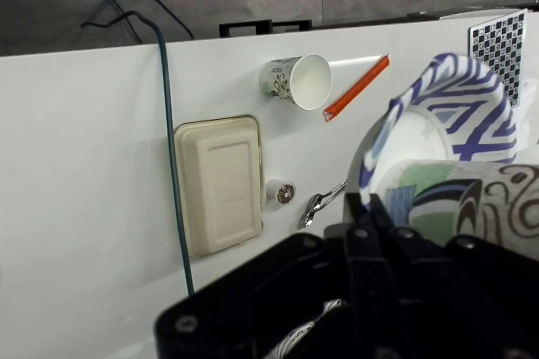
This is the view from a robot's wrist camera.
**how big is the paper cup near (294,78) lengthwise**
12.3 cm

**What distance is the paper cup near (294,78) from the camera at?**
60.4 cm

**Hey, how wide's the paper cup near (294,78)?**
7.6 cm

